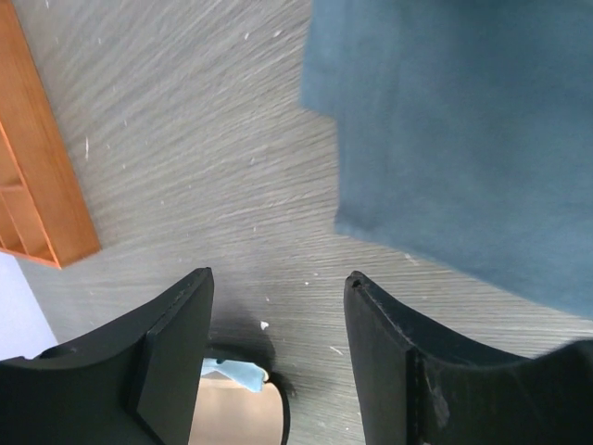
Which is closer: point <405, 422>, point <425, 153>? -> point <405, 422>
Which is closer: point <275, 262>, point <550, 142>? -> point <550, 142>
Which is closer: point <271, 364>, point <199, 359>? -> point <199, 359>
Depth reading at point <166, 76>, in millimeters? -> 273
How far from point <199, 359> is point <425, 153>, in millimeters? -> 127
